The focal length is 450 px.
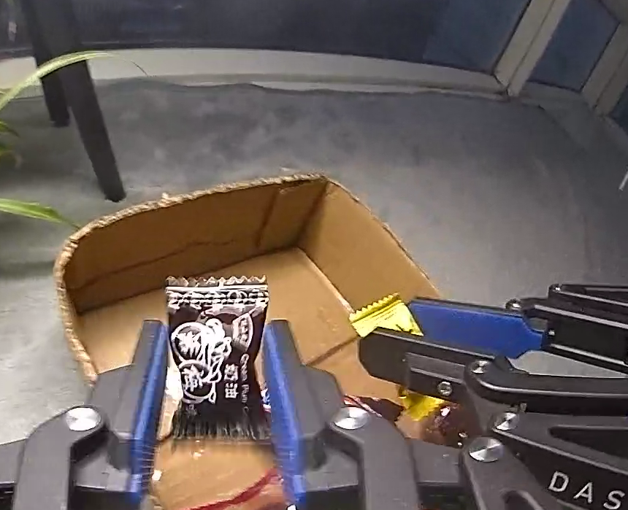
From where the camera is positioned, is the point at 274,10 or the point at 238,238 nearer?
the point at 238,238

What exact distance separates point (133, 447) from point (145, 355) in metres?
0.031

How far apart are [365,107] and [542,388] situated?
1.445 feet

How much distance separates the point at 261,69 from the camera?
1.456ft

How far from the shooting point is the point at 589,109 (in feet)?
3.883

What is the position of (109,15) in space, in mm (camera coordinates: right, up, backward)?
(-174, 214, -327)

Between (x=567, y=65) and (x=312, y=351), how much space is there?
44.75 inches

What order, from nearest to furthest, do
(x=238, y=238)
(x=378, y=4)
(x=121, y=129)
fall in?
(x=238, y=238), (x=121, y=129), (x=378, y=4)

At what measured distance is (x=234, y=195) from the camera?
0.229 metres

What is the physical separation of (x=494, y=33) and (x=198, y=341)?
31.03 inches

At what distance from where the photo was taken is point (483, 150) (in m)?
0.551

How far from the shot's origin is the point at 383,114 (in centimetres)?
50.0

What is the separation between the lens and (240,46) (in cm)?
43.9

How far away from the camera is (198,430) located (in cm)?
10.9

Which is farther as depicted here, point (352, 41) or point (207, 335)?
point (352, 41)

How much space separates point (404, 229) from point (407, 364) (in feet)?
0.786

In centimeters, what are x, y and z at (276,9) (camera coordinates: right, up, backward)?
(-3.0, 26.0, -42.6)

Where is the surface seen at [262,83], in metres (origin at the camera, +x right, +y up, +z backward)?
(-0.050, 0.180, -0.444)

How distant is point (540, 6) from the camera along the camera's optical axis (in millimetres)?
660

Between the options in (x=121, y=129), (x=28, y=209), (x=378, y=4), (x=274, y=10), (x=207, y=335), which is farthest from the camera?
(x=378, y=4)

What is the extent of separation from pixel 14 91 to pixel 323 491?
0.671 ft

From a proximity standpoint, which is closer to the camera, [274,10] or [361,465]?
[361,465]

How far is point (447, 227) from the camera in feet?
1.313
